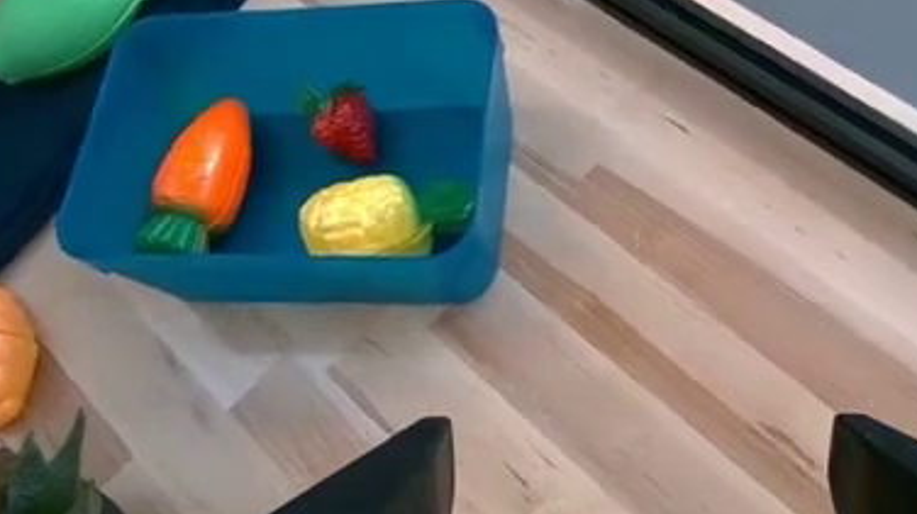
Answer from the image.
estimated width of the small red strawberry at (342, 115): 3.0 centimetres
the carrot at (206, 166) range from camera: 37.6 centimetres
